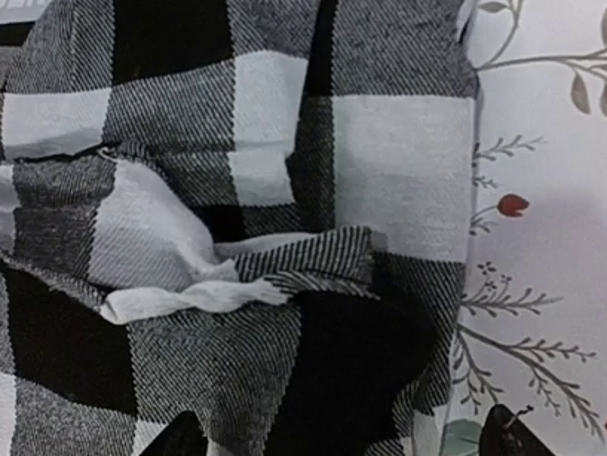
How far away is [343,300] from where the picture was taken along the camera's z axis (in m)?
0.099

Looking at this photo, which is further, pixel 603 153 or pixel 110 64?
pixel 110 64

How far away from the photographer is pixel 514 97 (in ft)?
0.369

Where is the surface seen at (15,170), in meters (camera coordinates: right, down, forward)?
(-0.080, -0.014, 0.124)

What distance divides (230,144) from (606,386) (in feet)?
0.349

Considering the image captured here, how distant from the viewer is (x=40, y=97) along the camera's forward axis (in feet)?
0.428

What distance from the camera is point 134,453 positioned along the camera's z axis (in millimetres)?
109

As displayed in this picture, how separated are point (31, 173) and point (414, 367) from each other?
0.107 metres

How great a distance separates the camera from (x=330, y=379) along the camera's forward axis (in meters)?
0.097

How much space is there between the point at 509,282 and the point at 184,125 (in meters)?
0.086

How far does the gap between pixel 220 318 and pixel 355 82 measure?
0.059 m

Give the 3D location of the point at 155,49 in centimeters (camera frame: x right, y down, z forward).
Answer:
(-3.9, -4.6, 12.3)

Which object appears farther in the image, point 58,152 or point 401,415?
point 58,152

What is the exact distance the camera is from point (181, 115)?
0.118 meters

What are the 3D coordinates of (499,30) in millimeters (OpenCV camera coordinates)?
(49, -49, 114)

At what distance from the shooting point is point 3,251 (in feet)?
0.369

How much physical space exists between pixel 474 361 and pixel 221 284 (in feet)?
0.209

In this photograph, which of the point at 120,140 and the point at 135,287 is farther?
the point at 120,140

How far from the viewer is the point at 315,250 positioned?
0.099 m

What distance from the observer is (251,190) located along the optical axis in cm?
11.1

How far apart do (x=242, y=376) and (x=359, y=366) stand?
24 millimetres
